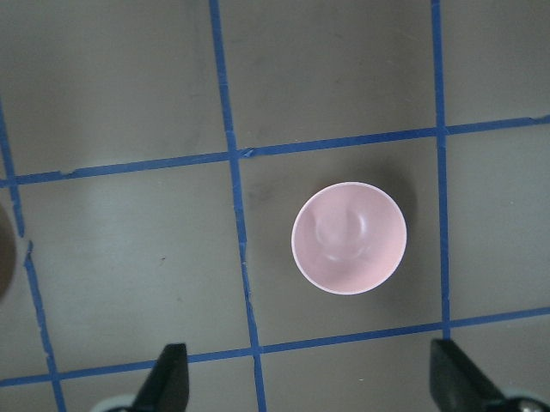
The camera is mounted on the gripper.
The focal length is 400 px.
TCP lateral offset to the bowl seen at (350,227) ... right 6.9 cm
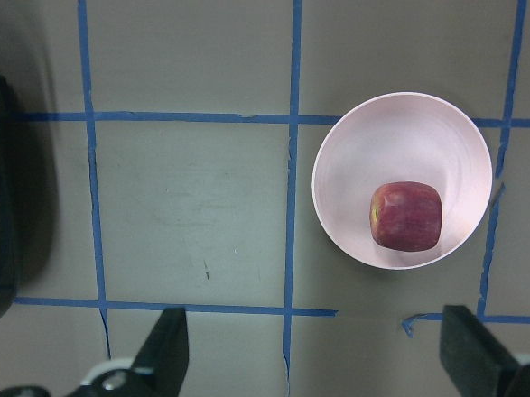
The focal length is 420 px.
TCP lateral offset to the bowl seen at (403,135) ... right 11.6 cm
